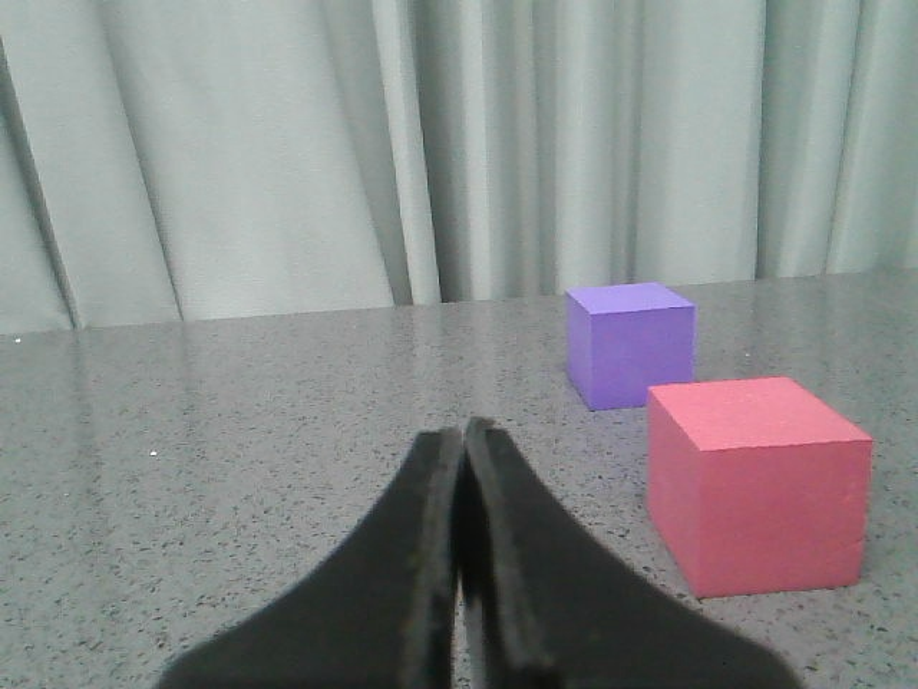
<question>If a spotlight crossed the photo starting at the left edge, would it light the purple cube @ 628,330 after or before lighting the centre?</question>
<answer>after</answer>
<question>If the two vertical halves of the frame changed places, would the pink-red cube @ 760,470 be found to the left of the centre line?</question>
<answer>yes</answer>
